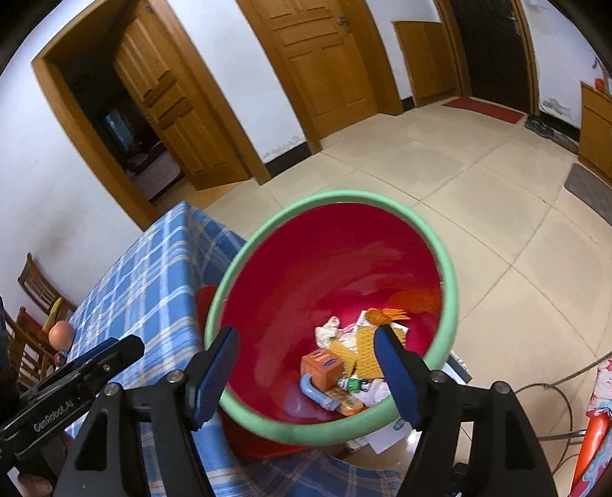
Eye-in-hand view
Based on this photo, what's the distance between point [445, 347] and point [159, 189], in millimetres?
3657 millimetres
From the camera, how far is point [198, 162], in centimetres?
191.9 centimetres
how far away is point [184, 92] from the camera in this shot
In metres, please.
1.327 metres
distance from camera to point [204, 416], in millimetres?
64 millimetres
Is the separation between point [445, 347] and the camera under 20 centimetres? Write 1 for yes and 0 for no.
1
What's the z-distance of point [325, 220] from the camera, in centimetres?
28.7 centimetres
